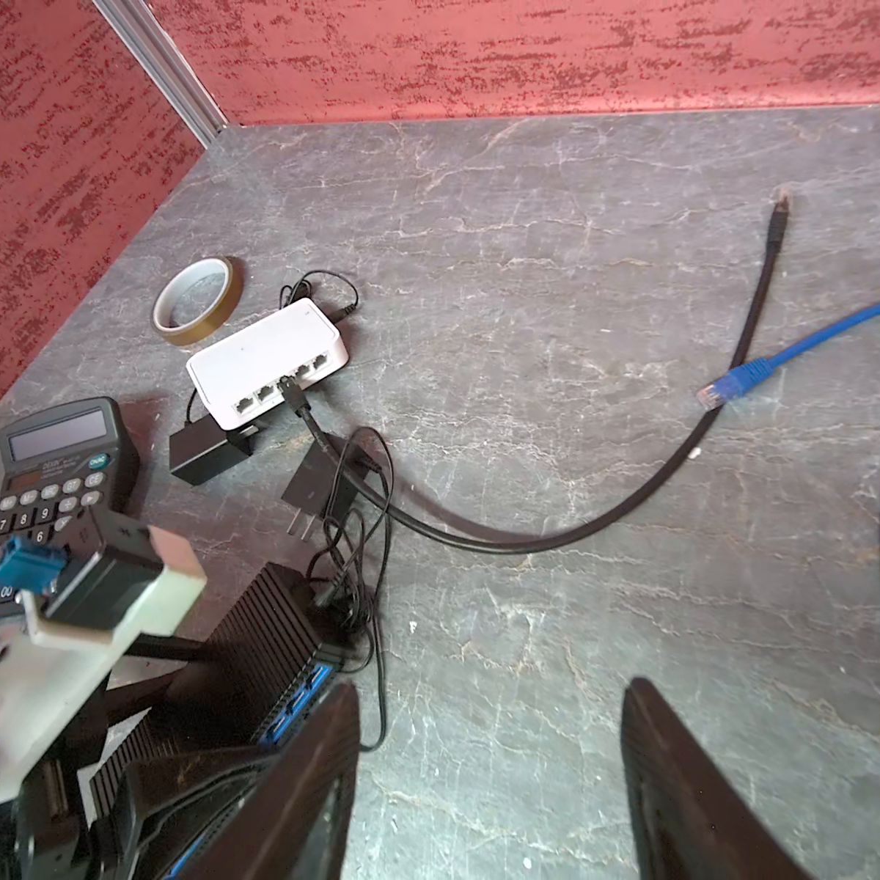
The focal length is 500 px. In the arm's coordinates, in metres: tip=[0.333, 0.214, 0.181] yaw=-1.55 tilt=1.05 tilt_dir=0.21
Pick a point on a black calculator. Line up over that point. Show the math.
Black calculator: pixel (68, 450)
Spot straight below the gripper: (594, 735)
Error right in the image: about -0.388 m
Error up in the image: about 0.190 m
Image right, in the arm's axes = (cos(yaw), sin(yaw)) = (cos(-1.55), sin(-1.55)) = (0.021, -1.000)
Image up, in the arm's axes = (-sin(yaw), cos(yaw)) = (1.000, 0.021)
Move = error right * image right + error up * image up = -0.388 * (0.021, -1.000) + 0.190 * (1.000, 0.021) = (0.182, 0.392) m
New position = tip + move = (0.333, 0.214) + (0.182, 0.392) = (0.515, 0.606) m
Distance to move = sqrt(0.182^2 + 0.392^2) = 0.432 m
Lined up before moving (within 0.02 m)? 0.432 >= 0.02, so no
